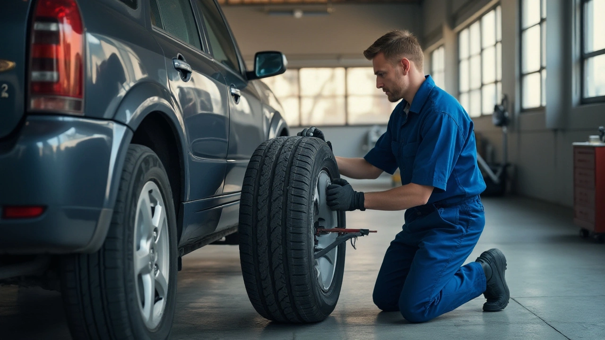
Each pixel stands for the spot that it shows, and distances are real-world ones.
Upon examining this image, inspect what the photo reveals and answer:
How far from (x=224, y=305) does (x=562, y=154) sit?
19.9 ft

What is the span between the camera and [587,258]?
399 centimetres

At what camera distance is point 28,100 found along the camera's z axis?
4.53 feet

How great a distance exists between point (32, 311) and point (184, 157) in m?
1.27

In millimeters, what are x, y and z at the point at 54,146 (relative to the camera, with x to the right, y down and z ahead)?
(-556, -54, 1349)

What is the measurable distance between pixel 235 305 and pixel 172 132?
3.75ft

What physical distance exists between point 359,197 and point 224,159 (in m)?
0.59

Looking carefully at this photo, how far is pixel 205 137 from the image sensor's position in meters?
2.27

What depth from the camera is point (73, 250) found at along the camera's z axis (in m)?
1.41

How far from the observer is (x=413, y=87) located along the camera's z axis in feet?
8.93

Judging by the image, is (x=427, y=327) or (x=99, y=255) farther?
(x=427, y=327)

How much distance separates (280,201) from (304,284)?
0.33 meters

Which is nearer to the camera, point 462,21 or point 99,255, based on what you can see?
point 99,255

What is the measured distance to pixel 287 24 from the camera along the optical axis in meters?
17.0

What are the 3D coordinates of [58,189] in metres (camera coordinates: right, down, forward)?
(-0.55, 0.04, 1.36)

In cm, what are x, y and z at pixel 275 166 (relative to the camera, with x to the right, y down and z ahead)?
(-11, -1, 235)

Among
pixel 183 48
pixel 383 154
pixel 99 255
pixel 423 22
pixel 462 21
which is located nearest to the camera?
pixel 99 255

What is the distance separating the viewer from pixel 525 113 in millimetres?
9055

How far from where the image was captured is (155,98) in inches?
69.6

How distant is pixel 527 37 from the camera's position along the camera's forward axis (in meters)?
8.92

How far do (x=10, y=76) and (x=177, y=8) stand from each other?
48.6 inches

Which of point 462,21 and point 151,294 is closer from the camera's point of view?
point 151,294

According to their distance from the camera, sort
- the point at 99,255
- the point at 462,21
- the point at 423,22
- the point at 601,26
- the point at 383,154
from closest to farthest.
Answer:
the point at 99,255 < the point at 383,154 < the point at 601,26 < the point at 462,21 < the point at 423,22
